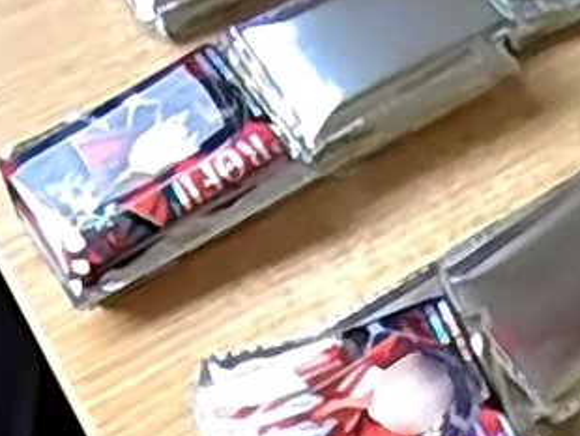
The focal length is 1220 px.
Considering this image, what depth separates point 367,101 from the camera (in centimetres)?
41.6

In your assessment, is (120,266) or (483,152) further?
(483,152)

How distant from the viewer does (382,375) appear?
0.37 metres

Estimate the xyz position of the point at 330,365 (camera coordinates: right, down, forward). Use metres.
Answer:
(0.012, 0.045, 0.374)

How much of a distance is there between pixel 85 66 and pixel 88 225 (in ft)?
0.27

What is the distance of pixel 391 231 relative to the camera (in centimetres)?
42.1

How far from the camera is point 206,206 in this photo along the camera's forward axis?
1.306ft

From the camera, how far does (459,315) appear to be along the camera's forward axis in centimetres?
38.3

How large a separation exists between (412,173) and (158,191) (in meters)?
0.09

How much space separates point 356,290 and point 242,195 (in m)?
0.05

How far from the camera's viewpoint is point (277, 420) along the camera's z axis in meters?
0.37

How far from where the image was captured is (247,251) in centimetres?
41.6

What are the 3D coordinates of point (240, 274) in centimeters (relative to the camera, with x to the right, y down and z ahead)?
(-1.7, 1.9, 41.4)

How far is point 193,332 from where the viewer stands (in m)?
0.40

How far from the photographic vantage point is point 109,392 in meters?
0.39

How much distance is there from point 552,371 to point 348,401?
0.224 ft

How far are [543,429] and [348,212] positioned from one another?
98mm

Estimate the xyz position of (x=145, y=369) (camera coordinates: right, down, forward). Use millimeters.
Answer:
(-47, 49, 398)

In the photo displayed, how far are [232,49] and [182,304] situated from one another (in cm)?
9.3

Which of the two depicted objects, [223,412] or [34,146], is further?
[34,146]
